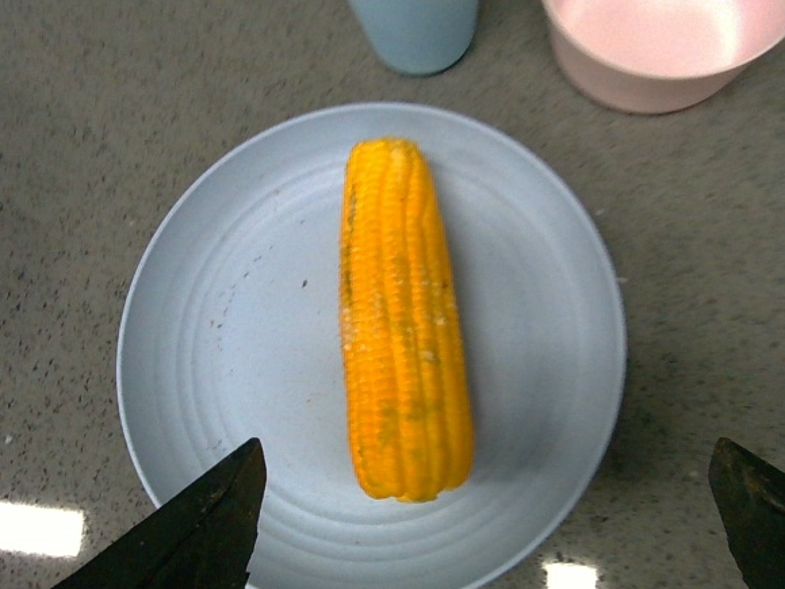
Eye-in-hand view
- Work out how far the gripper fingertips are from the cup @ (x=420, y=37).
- 22.5 centimetres, roughly.
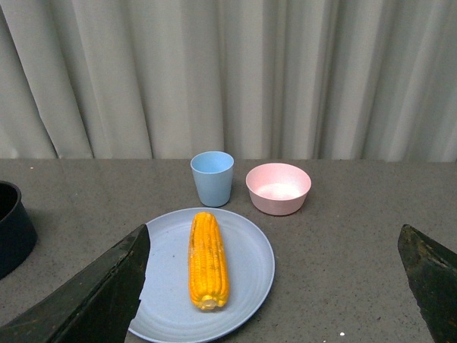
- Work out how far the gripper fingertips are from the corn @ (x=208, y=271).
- 29.7 centimetres, roughly.
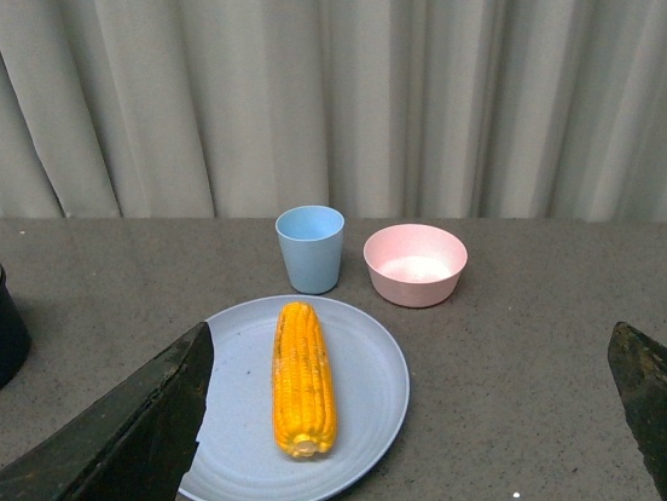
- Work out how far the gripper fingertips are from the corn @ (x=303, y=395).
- 29.8 centimetres, roughly.
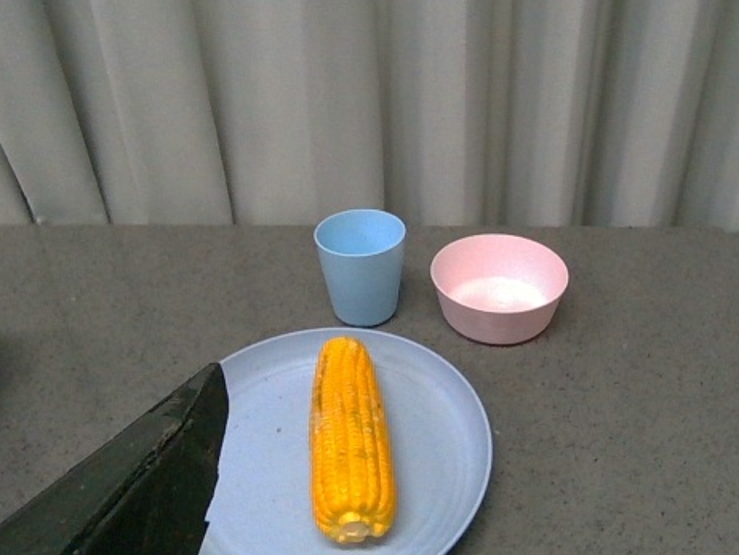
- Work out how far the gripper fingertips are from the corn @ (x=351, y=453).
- 30.1 centimetres, roughly.
